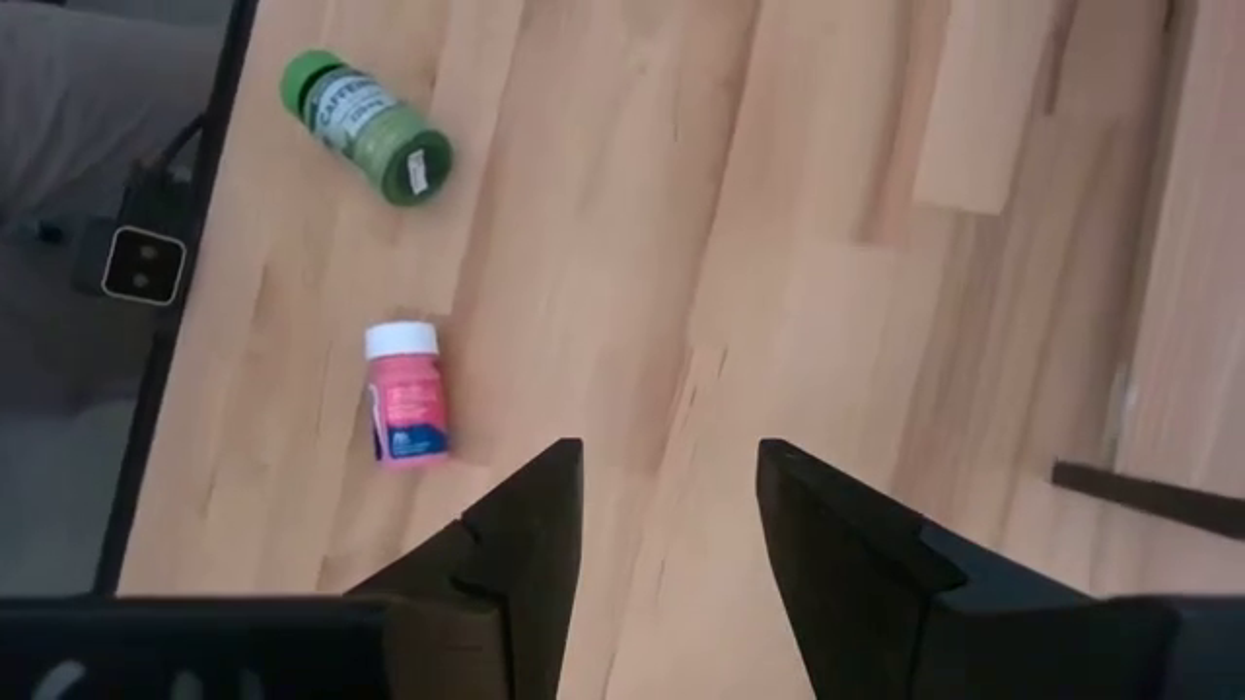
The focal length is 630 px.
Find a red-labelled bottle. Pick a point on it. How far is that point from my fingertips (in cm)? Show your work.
Where the fingertips would meet: pixel (678, 460), depth ~ 10.9 cm
Red-labelled bottle: pixel (403, 372), depth ~ 33.1 cm
Ahead = object depth - fingertip depth = 33.1 - 10.9 = 22.2 cm
Right of the fingertips ~ -12.3 cm
Down from the fingertips ~ -0.9 cm
Total distance = sqrt(ahead**2 + right**2 + down**2) = sqrt(22.2**2 + (-12.3)**2 + (-0.9)**2) = 25.4 cm
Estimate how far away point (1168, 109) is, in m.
0.252
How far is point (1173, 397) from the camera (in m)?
0.238
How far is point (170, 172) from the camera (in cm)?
40.3
